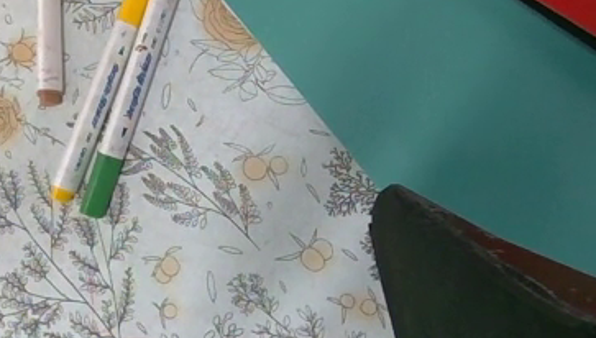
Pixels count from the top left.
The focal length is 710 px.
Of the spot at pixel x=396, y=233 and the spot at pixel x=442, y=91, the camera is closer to the spot at pixel x=396, y=233.
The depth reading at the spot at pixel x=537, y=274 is 102 millimetres.
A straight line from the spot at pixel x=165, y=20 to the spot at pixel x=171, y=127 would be 51 millimetres long.
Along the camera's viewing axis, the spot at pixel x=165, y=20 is 332 millimetres out.
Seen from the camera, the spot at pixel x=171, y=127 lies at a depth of 334 millimetres.
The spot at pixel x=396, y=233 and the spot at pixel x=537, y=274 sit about 40 millimetres from each other.
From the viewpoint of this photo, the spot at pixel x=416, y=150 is 311 millimetres away.
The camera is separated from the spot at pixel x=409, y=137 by 312 millimetres.
